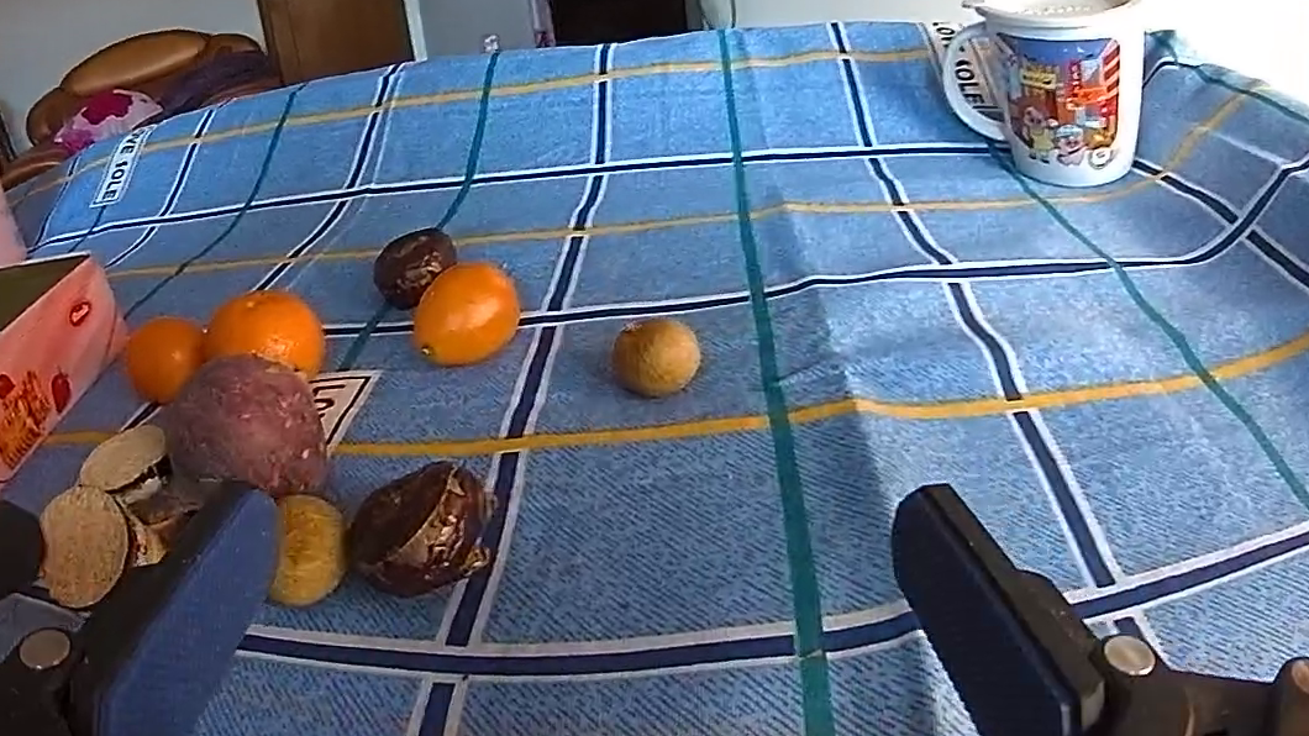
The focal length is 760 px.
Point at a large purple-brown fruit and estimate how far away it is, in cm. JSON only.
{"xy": [240, 421], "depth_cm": 18.1}
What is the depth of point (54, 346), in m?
0.27
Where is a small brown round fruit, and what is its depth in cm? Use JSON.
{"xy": [658, 355], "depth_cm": 22.9}
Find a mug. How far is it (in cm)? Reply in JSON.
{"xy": [1063, 42], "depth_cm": 29.9}
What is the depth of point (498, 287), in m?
0.27
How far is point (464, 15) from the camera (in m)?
3.62
